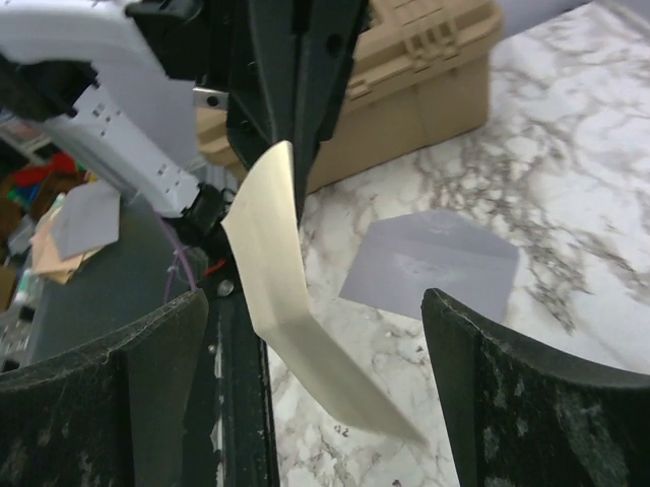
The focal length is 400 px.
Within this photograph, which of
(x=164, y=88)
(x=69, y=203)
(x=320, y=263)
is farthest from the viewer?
(x=69, y=203)

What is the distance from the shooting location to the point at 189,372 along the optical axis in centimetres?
13.2

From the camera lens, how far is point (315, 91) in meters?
0.168

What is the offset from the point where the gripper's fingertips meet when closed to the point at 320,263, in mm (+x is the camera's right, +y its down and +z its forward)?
(-6, 7, 479)

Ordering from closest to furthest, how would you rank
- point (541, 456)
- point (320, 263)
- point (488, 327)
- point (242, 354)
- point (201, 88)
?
point (541, 456)
point (488, 327)
point (201, 88)
point (242, 354)
point (320, 263)

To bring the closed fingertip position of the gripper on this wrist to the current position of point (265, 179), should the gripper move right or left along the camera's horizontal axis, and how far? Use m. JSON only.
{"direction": "left", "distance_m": 0.020}

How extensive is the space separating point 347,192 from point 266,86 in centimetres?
52.9

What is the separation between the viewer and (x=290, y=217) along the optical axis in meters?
0.155

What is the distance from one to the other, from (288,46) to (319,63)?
0.014 m

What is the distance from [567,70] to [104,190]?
976 mm

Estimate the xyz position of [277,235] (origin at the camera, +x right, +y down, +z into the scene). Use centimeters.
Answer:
(-2.0, -0.4, 16.2)

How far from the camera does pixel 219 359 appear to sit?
599 mm

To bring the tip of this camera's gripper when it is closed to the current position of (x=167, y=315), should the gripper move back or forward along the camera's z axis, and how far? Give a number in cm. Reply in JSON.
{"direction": "back", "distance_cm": 3.3}

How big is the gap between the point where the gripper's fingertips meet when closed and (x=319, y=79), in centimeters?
9.2

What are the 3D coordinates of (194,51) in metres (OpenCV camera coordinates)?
(-0.094, -0.137, 0.278)

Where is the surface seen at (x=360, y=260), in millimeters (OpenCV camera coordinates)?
(48, 21, 605)

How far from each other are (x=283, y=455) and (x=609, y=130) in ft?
2.082

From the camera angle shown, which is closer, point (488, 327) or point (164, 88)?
point (488, 327)

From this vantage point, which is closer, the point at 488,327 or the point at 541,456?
the point at 541,456

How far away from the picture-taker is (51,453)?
0.067 metres

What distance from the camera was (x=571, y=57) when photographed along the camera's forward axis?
0.665 meters

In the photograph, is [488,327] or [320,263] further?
[320,263]

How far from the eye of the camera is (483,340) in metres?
0.093

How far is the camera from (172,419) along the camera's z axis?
117 millimetres

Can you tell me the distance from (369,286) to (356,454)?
8.59 inches

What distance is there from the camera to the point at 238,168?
24.09 inches

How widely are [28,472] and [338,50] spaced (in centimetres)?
17.0
